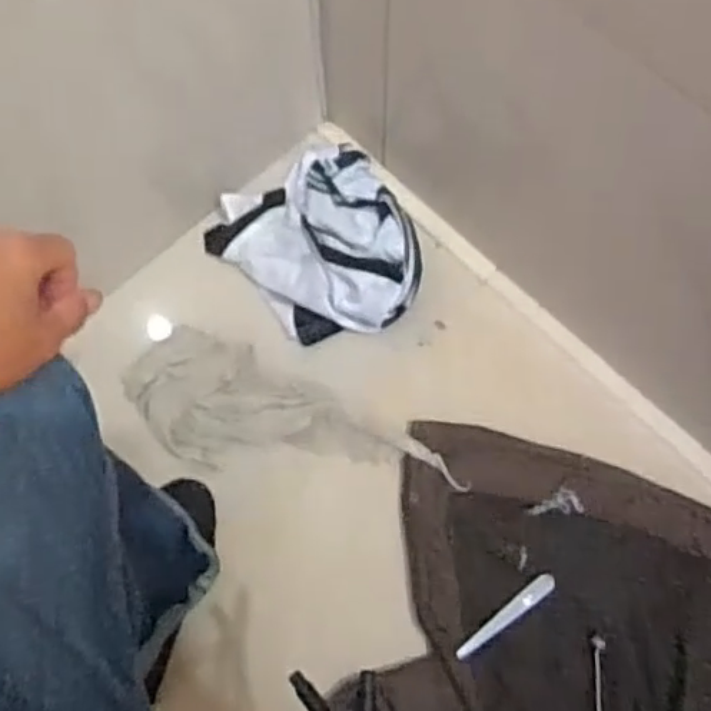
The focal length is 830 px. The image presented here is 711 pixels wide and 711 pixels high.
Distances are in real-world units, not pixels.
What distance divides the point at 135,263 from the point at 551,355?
1.593ft

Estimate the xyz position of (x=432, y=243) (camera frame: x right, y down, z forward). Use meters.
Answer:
(0.091, -0.131, 0.971)

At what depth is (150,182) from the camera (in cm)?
94.2

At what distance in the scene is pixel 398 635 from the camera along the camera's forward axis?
2.780 ft

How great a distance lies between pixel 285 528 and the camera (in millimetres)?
870

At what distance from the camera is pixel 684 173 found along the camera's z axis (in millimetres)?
903

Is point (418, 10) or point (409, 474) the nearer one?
point (418, 10)

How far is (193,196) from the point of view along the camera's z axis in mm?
983

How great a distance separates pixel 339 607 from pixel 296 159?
0.525m

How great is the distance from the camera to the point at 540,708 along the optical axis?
794mm

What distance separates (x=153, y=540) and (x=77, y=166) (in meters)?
0.404

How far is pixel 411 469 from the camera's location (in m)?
0.874

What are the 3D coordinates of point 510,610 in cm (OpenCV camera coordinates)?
(15.0, 24.7, 81.0)

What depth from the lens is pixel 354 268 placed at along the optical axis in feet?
2.994

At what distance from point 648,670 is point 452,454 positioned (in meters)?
0.276

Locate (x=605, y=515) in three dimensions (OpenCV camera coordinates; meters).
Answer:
(0.256, 0.164, 0.848)

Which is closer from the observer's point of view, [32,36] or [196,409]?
[32,36]

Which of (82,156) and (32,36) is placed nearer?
(32,36)

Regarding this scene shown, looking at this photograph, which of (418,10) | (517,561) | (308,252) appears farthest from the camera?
(308,252)

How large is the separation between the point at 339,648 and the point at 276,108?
2.041 feet

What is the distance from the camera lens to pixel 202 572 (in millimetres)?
756

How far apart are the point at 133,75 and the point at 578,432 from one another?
0.614 meters

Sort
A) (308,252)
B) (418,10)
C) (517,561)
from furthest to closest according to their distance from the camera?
(308,252)
(517,561)
(418,10)
